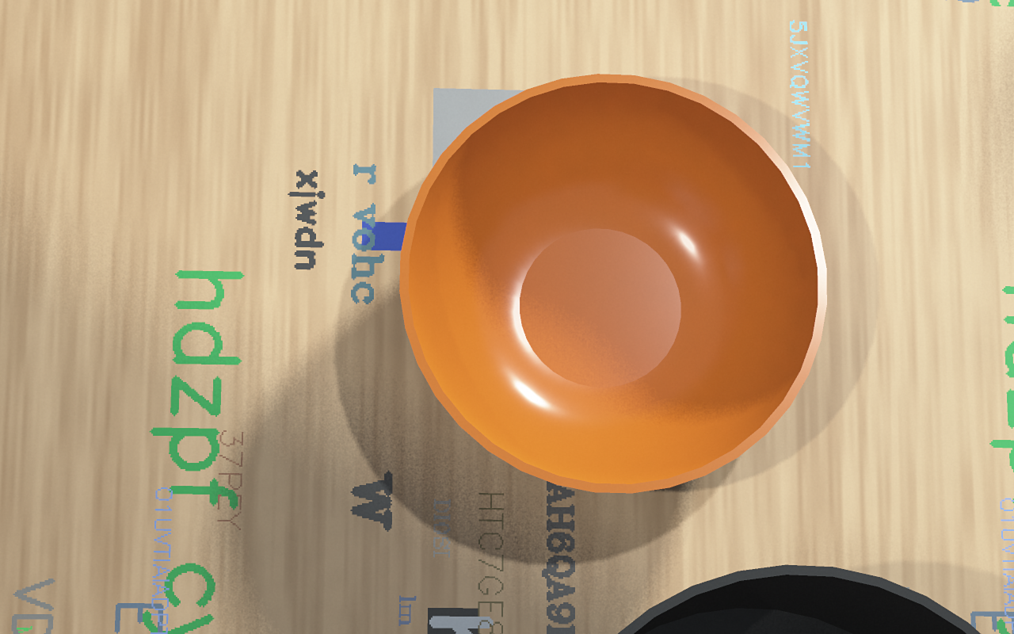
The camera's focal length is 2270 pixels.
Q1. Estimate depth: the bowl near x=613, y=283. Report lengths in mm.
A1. 799

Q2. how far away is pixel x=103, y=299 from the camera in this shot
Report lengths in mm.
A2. 789

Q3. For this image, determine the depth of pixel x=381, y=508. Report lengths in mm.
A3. 781

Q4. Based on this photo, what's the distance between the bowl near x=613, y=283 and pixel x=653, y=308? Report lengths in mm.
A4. 17

